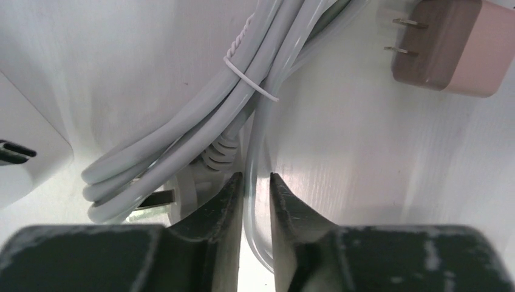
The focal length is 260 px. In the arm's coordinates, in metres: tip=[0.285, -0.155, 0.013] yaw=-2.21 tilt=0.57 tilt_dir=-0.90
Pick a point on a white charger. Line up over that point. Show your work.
White charger: pixel (23, 136)
Going straight down, the gripper lands at: (256, 178)
Error right in the picture ≈ -0.101 m
Error up in the picture ≈ 0.035 m
Picture right, in the arm's axes = (cos(yaw), sin(yaw)) = (cos(-2.21), sin(-2.21)) = (-0.597, -0.803)
Picture up, in the arm's axes = (-sin(yaw), cos(yaw)) = (0.803, -0.597)
Move = error right × picture right + error up × picture up = -0.101 × (-0.597, -0.803) + 0.035 × (0.803, -0.597) = (0.088, 0.060) m
New position = tip + move = (0.285, -0.155) + (0.088, 0.060) = (0.373, -0.095) m
Distance to move = √(0.088² + 0.060²) = 0.107 m
Already lined up (within 0.02 m)? 0.107 ≥ 0.02, so no
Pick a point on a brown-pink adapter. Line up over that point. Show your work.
Brown-pink adapter: pixel (455, 56)
Going straight down, the gripper lands at: (256, 178)
Error right in the picture ≈ 0.090 m
Error up in the picture ≈ 0.066 m
Picture right, in the arm's axes = (cos(yaw), sin(yaw)) = (cos(-2.21), sin(-2.21)) = (-0.597, -0.803)
Picture up, in the arm's axes = (-sin(yaw), cos(yaw)) = (0.803, -0.597)
Move = error right × picture right + error up × picture up = 0.090 × (-0.597, -0.803) + 0.066 × (0.803, -0.597) = (-0.001, -0.112) m
New position = tip + move = (0.285, -0.155) + (-0.001, -0.112) = (0.284, -0.267) m
Distance to move = √((-0.001)² + (-0.112)²) = 0.112 m
Already lined up (within 0.02 m)? 0.112 ≥ 0.02, so no
